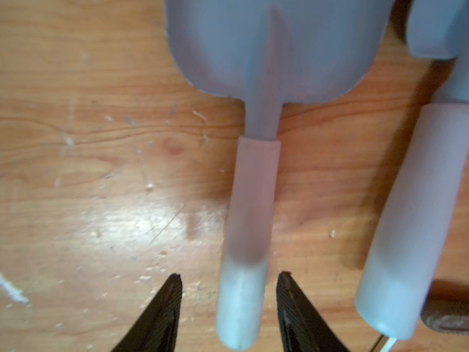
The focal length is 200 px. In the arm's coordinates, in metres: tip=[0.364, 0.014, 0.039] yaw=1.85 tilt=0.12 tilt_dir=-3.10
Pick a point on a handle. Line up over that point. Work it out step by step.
Handle: pixel (412, 228)
Spot straight below the gripper: (231, 284)
Offset right in the picture ≈ 0.082 m
Offset up in the picture ≈ 0.028 m
Picture right, in the arm's axes = (cos(yaw), sin(yaw)) = (cos(1.85), sin(1.85)) = (-0.276, 0.961)
Picture up, in the arm's axes = (-sin(yaw), cos(yaw)) = (-0.961, -0.276)
Move = offset right × picture right + offset up × picture up = 0.082 × (-0.276, 0.961) + 0.028 × (-0.961, -0.276) = (-0.050, 0.071) m
New position = tip + move = (0.364, 0.014) + (-0.050, 0.071) = (0.314, 0.085) m
Distance to move = √((-0.050)² + 0.071²) = 0.087 m
Lined up to begin with (within 0.02 m)? 0.087 ≥ 0.02, so no
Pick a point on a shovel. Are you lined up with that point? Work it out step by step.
Shovel: pixel (268, 53)
Spot straight below the gripper: (231, 284)
Offset right in the picture ≈ 0.015 m
Offset up in the picture ≈ 0.095 m
Picture right, in the arm's axes = (cos(yaw), sin(yaw)) = (cos(1.85), sin(1.85)) = (-0.276, 0.961)
Picture up, in the arm's axes = (-sin(yaw), cos(yaw)) = (-0.961, -0.276)
Move = offset right × picture right + offset up × picture up = 0.015 × (-0.276, 0.961) + 0.095 × (-0.961, -0.276) = (-0.095, -0.012) m
New position = tip + move = (0.364, 0.014) + (-0.095, -0.012) = (0.269, 0.002) m
Distance to move = √((-0.095)² + (-0.012)²) = 0.096 m
Lined up (within 0.02 m)? 0.096 ≥ 0.02, so no
